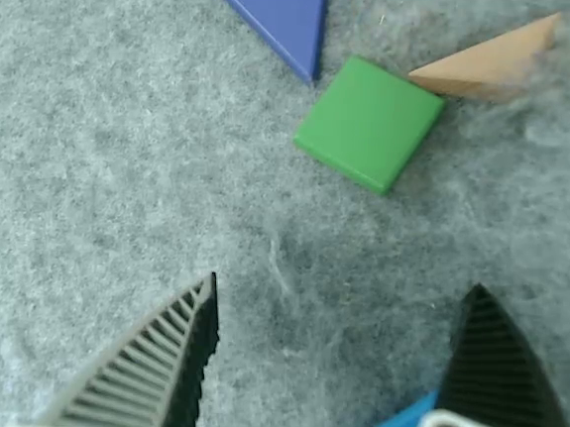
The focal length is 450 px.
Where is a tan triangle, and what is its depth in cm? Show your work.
Position in the image: (493, 62)
Edge pixels: (482, 42), (506, 102)
Size in the image = √((506 − 482)² + (102 − 42)²) = 65 px
Actual size ≈ 2.0 cm
Depth = focal length × actual size ÷ size in the image = 450 × 2.0 ÷ 65 = 13.8 cm
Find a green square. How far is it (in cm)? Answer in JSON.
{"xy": [369, 123], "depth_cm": 14.3}
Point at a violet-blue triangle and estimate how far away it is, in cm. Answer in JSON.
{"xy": [285, 17], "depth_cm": 15.8}
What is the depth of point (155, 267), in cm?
16.3
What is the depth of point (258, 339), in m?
0.149
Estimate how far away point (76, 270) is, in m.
0.171
